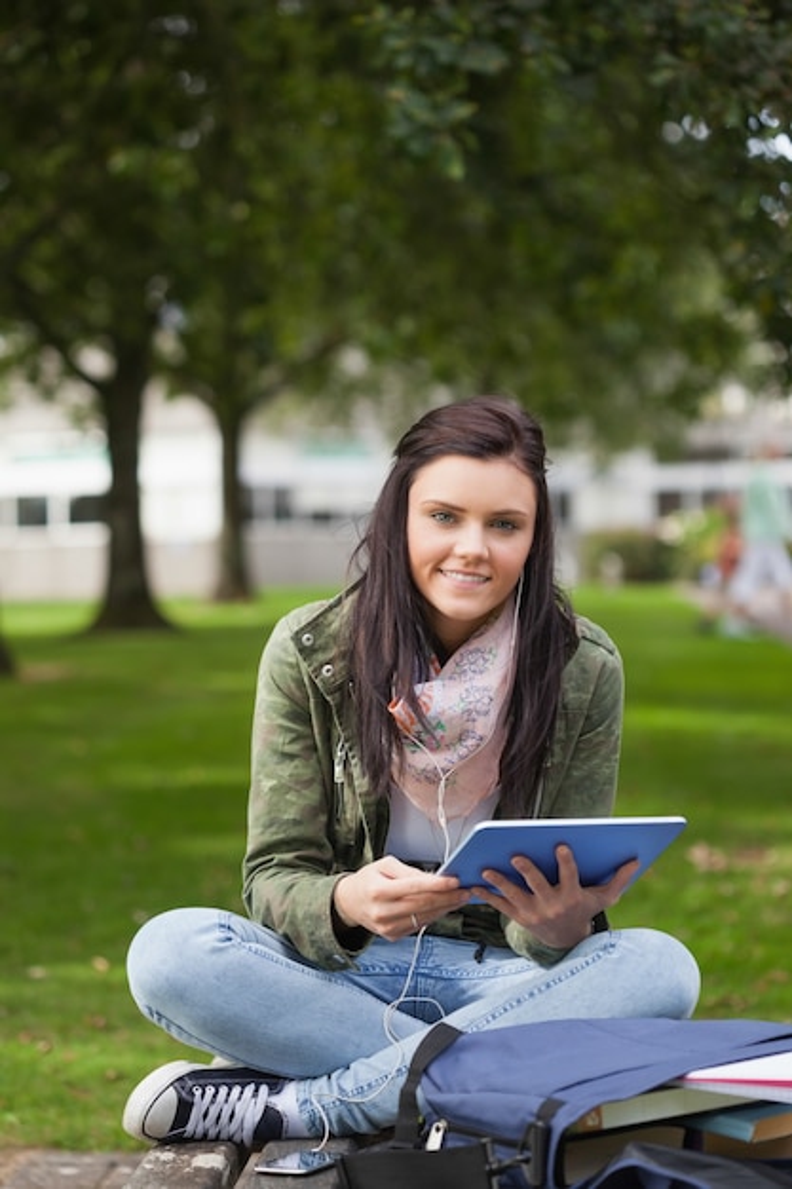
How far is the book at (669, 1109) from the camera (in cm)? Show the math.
Endpoints: (572, 1132), (745, 1097)
True size ≈ 26.6 cm
Apparent size = sqrt((745 - 572)^2 + (1132 - 1097)^2) = 177 px
Focal length ≈ 2030 px
Depth = focal length * true size / apparent size = 2030 * 26.6 / 177 = 305.1 cm
